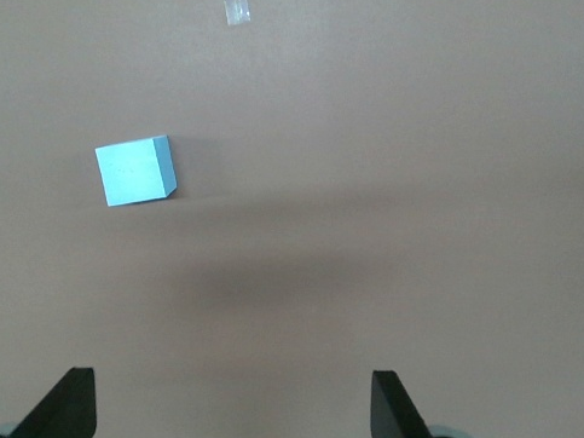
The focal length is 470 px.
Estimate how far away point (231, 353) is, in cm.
57.5
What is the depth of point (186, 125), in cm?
51.6
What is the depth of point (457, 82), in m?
0.503
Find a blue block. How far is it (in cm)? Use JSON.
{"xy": [136, 167], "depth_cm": 46.0}
